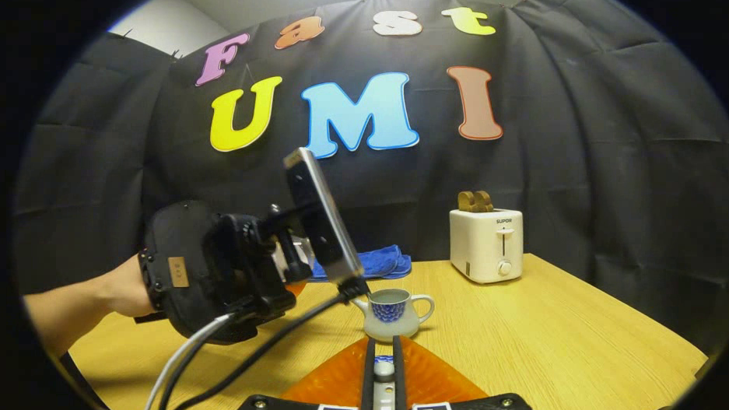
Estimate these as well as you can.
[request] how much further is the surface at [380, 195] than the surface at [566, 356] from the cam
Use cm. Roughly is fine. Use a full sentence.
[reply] Along the optical axis, the surface at [380, 195] is offset behind the surface at [566, 356] by 55 cm.
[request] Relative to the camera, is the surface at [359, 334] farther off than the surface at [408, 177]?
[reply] no
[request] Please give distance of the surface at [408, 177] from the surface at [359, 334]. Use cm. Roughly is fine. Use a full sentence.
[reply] The surface at [408, 177] and the surface at [359, 334] are 51 cm apart.
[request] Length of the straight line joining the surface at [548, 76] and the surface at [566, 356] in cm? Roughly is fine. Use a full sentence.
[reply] The Euclidean distance from the surface at [548, 76] to the surface at [566, 356] measures 94 cm.
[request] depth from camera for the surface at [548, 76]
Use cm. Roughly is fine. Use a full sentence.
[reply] The image puts the surface at [548, 76] at a depth of 58 cm.
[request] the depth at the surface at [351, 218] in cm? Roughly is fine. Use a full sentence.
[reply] The camera sees the surface at [351, 218] at a depth of 73 cm.
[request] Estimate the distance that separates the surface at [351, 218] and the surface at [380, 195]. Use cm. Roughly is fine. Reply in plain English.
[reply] Straight-line distance, the surface at [351, 218] to the surface at [380, 195]: 11 cm.
